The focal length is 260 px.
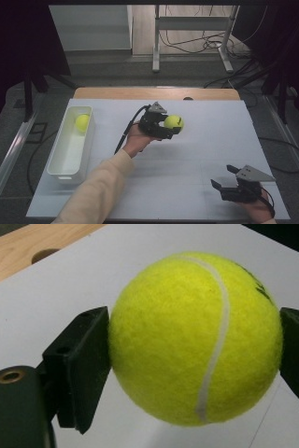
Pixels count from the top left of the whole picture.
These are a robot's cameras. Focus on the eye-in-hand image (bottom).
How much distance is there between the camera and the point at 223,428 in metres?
0.205

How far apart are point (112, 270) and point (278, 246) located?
0.857 feet

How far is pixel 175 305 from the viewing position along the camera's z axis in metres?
0.067

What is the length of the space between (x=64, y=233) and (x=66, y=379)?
0.376 metres

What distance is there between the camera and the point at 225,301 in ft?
0.217

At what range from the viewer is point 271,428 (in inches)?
8.14

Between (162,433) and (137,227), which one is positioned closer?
(162,433)

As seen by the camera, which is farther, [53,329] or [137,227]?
[137,227]

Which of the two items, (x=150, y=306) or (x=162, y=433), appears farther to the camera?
(x=162, y=433)

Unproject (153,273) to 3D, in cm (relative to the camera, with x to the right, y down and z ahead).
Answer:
(0.1, -1.8, 7.7)

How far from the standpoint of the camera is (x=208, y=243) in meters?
0.372

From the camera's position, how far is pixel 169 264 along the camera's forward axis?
3.03 inches

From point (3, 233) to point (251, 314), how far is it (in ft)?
5.814

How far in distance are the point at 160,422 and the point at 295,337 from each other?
147 millimetres

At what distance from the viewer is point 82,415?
3.07 inches

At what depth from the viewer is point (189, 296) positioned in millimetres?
67

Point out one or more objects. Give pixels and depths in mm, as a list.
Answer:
- tennis ball (195,339): 65 mm

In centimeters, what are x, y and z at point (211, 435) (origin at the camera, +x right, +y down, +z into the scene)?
(5.1, 8.2, 20.1)
